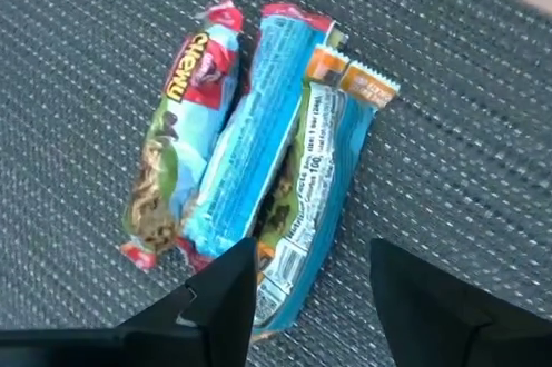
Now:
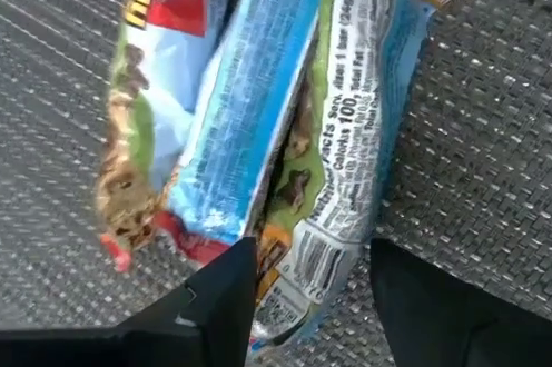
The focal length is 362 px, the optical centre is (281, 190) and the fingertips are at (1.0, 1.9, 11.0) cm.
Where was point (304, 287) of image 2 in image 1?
[282, 284]
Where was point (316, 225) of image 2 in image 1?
[291, 241]
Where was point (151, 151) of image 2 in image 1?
[174, 185]
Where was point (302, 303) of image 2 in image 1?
[279, 295]
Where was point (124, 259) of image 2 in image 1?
[143, 262]
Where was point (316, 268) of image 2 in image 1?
[290, 271]
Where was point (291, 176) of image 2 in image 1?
[277, 209]
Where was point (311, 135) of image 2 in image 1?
[292, 179]
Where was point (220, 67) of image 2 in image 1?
[232, 133]
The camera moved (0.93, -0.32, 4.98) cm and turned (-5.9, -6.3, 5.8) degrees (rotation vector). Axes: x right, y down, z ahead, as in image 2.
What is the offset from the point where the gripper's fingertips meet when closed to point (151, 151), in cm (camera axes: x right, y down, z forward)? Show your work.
Match in image 1: (174, 185)
Lens distortion: small
With the camera's turn undone = (174, 185) rotated by (5.9, 6.3, -5.8) degrees = (214, 157)
Shift in x = 214 - 151 = 63 px
Pixels from centre = 214 - 281 = -67 px
Depth = (focal length * move right - pixels from centre * move ahead) / shift = (362 * 0.93 - (-67) * 4.98) / 63 = (336.66 - (-333.66)) / 63 = 670.32 / 63 = 10.6 cm
Right of the camera = (x - centre x) * depth / focal length = (151 - 281) * 10.6 / 362 = -3.8 cm
Down from the camera = (y - centre y) * depth / focal length = (151 - 190) * 10.6 / 362 = -1.1 cm
Offset = (right, down, depth) - fingertips = (-3.8, -1.1, 10.6) - (1.0, 1.9, 11.0) = (-4.8, -3.0, -0.4) cm
Between the fingers? no
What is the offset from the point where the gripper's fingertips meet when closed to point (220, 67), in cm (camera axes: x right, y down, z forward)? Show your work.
Match in image 1: (232, 133)
Lens distortion: small
With the camera's turn undone = (232, 133) rotated by (5.9, 6.3, -5.8) degrees = (264, 98)
Shift in x = 264 - 220 = 44 px
Pixels from centre = 264 - 281 = -17 px
Depth = (focal length * move right - pixels from centre * move ahead) / shift = (362 * 0.93 - (-17) * 4.98) / 44 = (336.66 - (-84.66)) / 44 = 421.32 / 44 = 9.6 cm
Right of the camera = (x - centre x) * depth / focal length = (220 - 281) * 9.6 / 362 = -1.6 cm
Down from the camera = (y - centre y) * depth / focal length = (67 - 190) * 9.6 / 362 = -3.3 cm
Offset = (right, down, depth) - fingertips = (-1.6, -3.3, 9.6) - (1.0, 1.9, 11.0) = (-2.6, -5.2, -1.4) cm
Between the fingers? no
